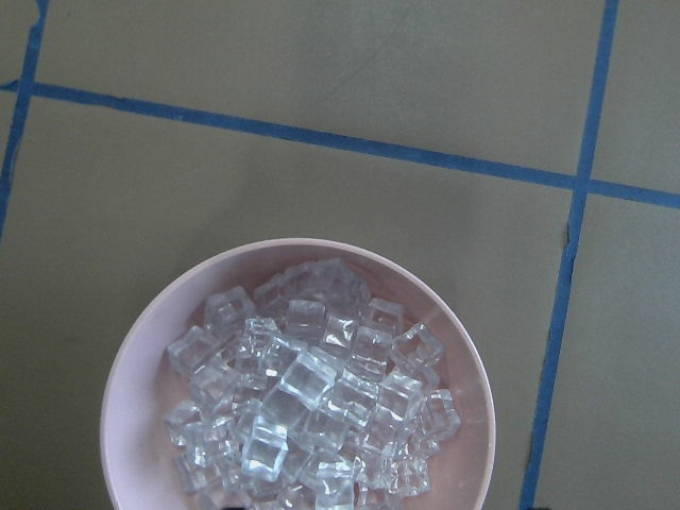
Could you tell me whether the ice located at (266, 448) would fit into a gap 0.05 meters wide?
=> yes
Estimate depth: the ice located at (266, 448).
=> roughly 10.3 inches
